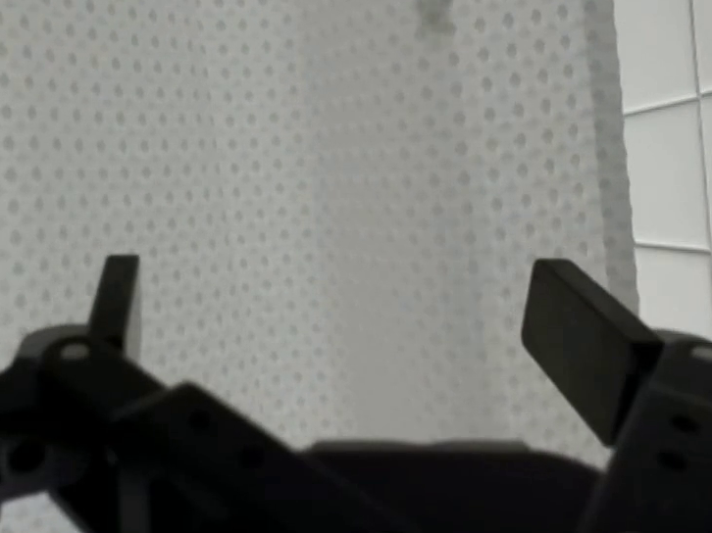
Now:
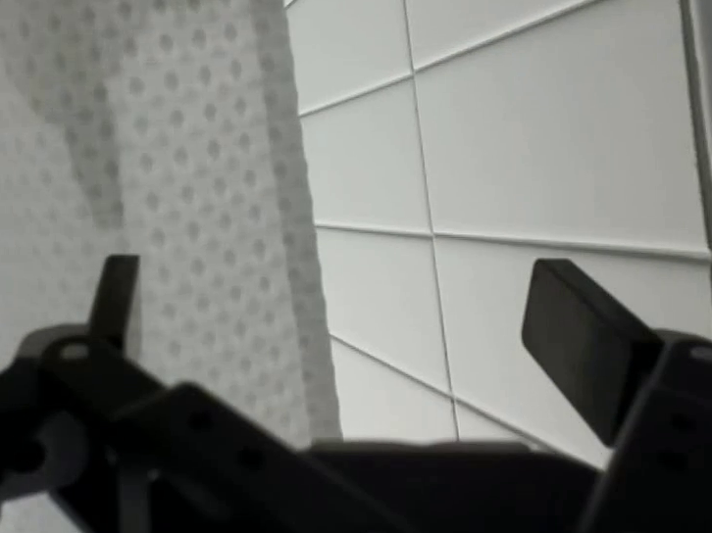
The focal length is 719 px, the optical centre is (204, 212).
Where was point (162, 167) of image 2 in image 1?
[506, 177]
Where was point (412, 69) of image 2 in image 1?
[698, 92]
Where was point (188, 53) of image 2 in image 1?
[533, 87]
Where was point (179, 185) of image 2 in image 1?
[520, 193]
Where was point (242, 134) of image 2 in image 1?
[574, 153]
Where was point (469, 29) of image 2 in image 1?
out of view
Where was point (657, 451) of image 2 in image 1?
on the gripper
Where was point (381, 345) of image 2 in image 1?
hidden
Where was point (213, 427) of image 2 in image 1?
on the gripper
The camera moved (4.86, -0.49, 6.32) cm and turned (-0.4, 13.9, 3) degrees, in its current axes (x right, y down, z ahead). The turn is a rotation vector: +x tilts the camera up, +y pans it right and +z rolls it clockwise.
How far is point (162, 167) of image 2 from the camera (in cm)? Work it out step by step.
In image 1: (506, 177)
Lens distortion: small
Without the rotation = (506, 177) rotated by (0.4, -13.9, -3) degrees = (314, 164)
Parallax in x = 314 − 162 = 152 px
Pixels from centre = 314 − 204 = 110 px
Depth = (focal length × move right − pixels from centre × move ahead) / parallax = (719 × 4.86 − 110 × 6.32) / 152 = (3494.34 − 695.2) / 152 = 2799.14 / 152 = 18.4 cm
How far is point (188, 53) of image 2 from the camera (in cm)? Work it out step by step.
In image 1: (533, 87)
Lens distortion: small
Without the rotation = (533, 87) rotated by (0.4, -13.9, -3) degrees = (334, 80)
Parallax in x = 334 − 188 = 146 px
Pixels from centre = 334 − 204 = 130 px
Depth = (focal length × move right − pixels from centre × move ahead) / parallax = (719 × 4.86 − 130 × 6.32) / 146 = (3494.34 − 821.6) / 146 = 2672.74 / 146 = 18.3 cm
